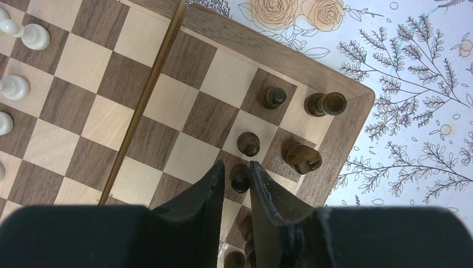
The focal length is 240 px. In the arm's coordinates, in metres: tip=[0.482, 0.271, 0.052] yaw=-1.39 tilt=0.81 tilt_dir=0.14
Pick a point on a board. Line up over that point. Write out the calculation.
Board: pixel (87, 75)
Where the gripper would land: (236, 161)
Error right in the image ≈ -0.099 m
Error up in the image ≈ 0.060 m
Image right, in the arm's axes = (cos(yaw), sin(yaw)) = (cos(-1.39), sin(-1.39)) = (0.180, -0.984)
Image up, in the arm's axes = (-sin(yaw), cos(yaw)) = (0.984, 0.180)
Move = error right × image right + error up × image up = -0.099 × (0.180, -0.984) + 0.060 × (0.984, 0.180) = (0.041, 0.108) m
New position = tip + move = (0.482, 0.271) + (0.041, 0.108) = (0.523, 0.379) m
Distance to move = √(0.041² + 0.108²) = 0.116 m
Lined up to begin with (within 0.02 m)? 0.116 ≥ 0.02, so no
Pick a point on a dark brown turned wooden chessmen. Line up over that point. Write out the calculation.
Dark brown turned wooden chessmen: pixel (322, 104)
Where the gripper would land: (236, 161)
Error right in the image ≈ 0.049 m
Error up in the image ≈ 0.038 m
Image right, in the arm's axes = (cos(yaw), sin(yaw)) = (cos(-1.39), sin(-1.39)) = (0.180, -0.984)
Image up, in the arm's axes = (-sin(yaw), cos(yaw)) = (0.984, 0.180)
Move = error right × image right + error up × image up = 0.049 × (0.180, -0.984) + 0.038 × (0.984, 0.180) = (0.046, -0.041) m
New position = tip + move = (0.482, 0.271) + (0.046, -0.041) = (0.528, 0.230) m
Distance to move = √(0.046² + (-0.041)²) = 0.062 m
Lined up to begin with (within 0.02 m)? 0.062 ≥ 0.02, so no
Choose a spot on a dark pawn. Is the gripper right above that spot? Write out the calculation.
Dark pawn: pixel (249, 140)
Where the gripper would land: (236, 161)
Error right in the image ≈ 0.007 m
Error up in the image ≈ 0.016 m
Image right, in the arm's axes = (cos(yaw), sin(yaw)) = (cos(-1.39), sin(-1.39)) = (0.180, -0.984)
Image up, in the arm's axes = (-sin(yaw), cos(yaw)) = (0.984, 0.180)
Move = error right × image right + error up × image up = 0.007 × (0.180, -0.984) + 0.016 × (0.984, 0.180) = (0.017, -0.004) m
New position = tip + move = (0.482, 0.271) + (0.017, -0.004) = (0.499, 0.267) m
Distance to move = √(0.017² + (-0.004)²) = 0.017 m
Lined up (within 0.02 m)? 0.017 < 0.02, so yes
